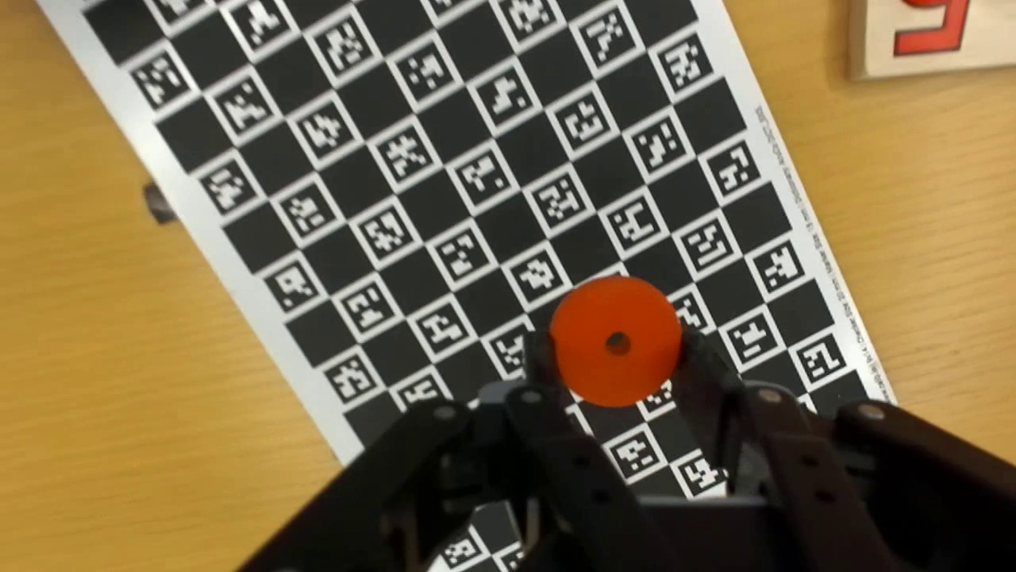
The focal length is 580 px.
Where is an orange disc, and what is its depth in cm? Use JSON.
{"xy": [615, 326], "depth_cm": 16.2}
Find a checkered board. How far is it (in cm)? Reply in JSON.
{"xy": [425, 160], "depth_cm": 20.5}
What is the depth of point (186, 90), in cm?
19.9
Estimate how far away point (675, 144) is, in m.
0.205
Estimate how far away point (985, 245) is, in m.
0.218
